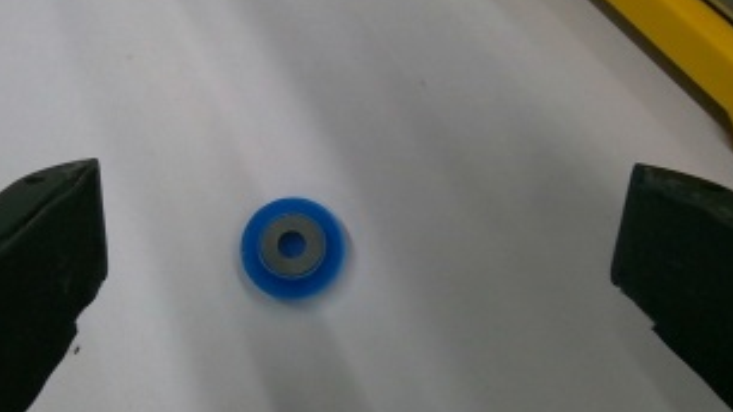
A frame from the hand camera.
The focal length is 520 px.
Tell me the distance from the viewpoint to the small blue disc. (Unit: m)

About 0.151 m

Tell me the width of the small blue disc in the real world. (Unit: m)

About 0.029 m

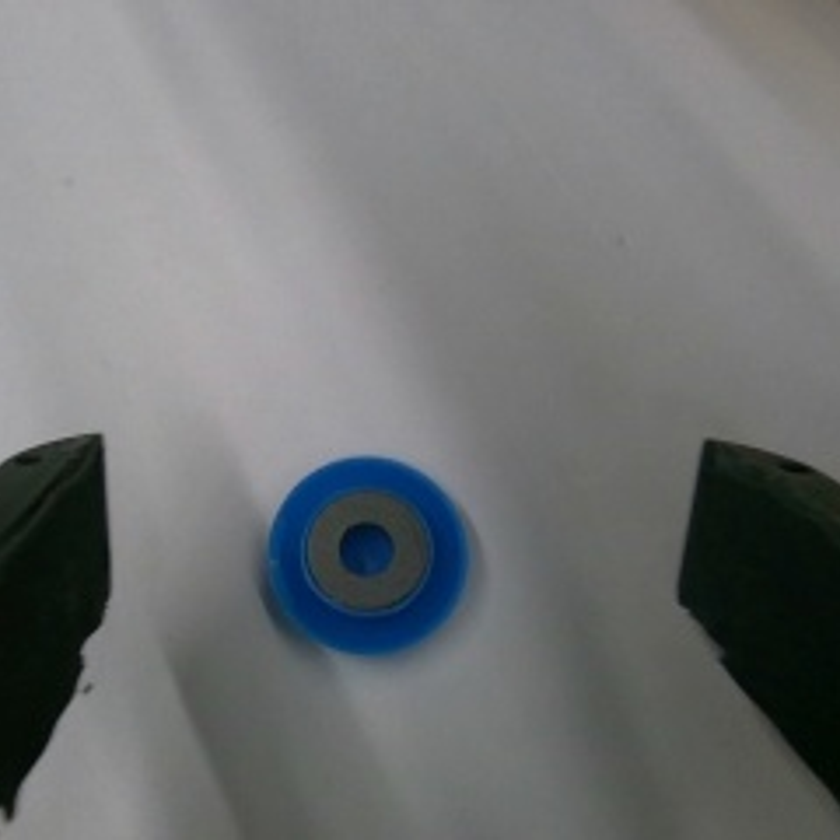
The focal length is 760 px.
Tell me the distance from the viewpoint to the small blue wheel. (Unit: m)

About 0.116 m

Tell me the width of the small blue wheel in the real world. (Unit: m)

About 0.029 m

